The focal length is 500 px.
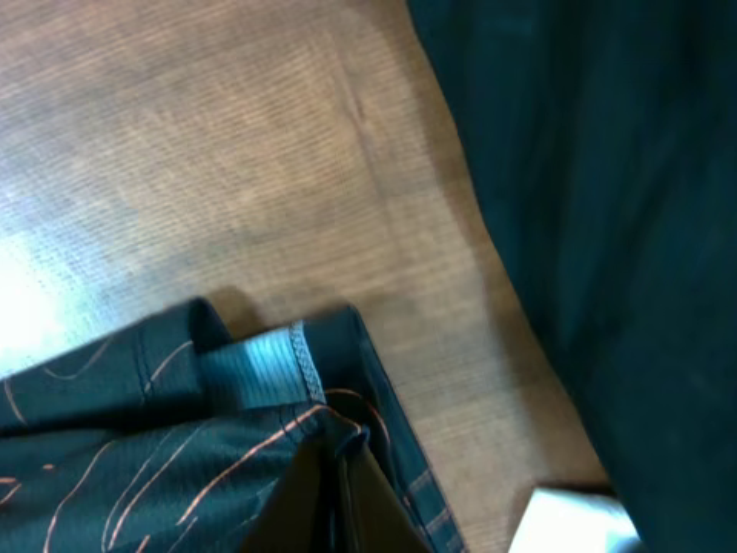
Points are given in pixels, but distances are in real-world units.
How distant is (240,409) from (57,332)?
6.8 cm

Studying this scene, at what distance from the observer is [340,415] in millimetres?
161

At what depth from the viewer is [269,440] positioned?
0.159m

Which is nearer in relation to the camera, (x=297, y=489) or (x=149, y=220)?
(x=297, y=489)

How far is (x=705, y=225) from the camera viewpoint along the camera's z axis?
135mm

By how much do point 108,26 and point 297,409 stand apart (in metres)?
0.135

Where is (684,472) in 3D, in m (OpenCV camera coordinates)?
(0.086, 0.053, 0.142)

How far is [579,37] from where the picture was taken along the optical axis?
132 mm

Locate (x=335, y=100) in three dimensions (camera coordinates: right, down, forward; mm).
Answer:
(-11, -55, 156)

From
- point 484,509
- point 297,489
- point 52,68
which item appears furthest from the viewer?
point 484,509

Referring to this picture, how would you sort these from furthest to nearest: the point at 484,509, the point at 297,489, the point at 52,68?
the point at 484,509 → the point at 52,68 → the point at 297,489

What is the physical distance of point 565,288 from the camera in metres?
0.144

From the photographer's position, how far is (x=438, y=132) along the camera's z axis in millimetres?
158

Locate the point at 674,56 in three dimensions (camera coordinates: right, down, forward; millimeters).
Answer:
(76, -55, 129)

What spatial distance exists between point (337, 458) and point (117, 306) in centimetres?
11.4

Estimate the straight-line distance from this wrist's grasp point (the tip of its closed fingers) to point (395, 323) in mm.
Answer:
75

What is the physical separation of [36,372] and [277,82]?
0.126 metres

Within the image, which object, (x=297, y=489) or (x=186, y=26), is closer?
(x=297, y=489)

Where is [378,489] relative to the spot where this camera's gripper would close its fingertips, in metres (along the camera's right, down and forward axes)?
(0.009, -0.005, -0.026)

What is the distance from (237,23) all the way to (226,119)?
29mm

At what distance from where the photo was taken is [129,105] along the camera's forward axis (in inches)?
5.99

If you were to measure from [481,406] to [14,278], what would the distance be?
0.533 feet

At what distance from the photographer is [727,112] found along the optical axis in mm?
130

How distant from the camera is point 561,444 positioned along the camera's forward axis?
0.173m

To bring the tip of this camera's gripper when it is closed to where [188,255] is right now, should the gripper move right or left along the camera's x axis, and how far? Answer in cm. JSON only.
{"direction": "left", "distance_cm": 5.2}

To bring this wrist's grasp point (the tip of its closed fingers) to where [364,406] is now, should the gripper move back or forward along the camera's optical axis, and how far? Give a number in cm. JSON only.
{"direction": "forward", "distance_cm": 6.7}
